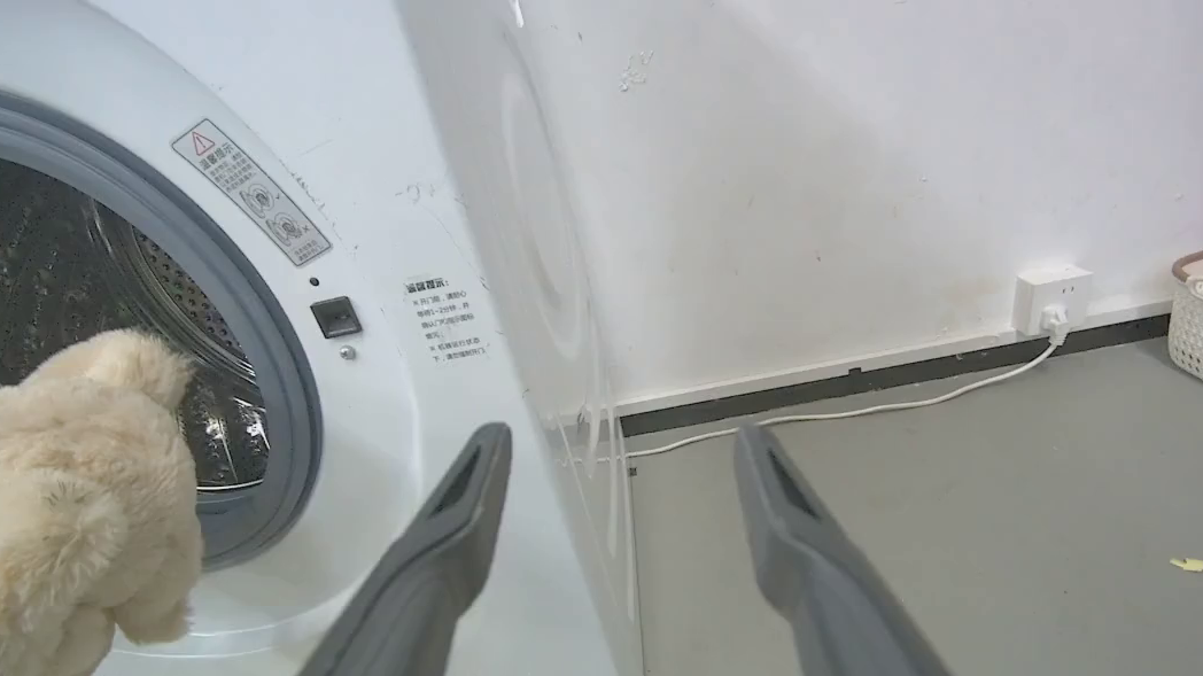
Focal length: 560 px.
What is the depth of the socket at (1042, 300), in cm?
85.2
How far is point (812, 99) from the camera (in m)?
0.74
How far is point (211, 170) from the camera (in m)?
0.28
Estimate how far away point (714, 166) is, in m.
0.78
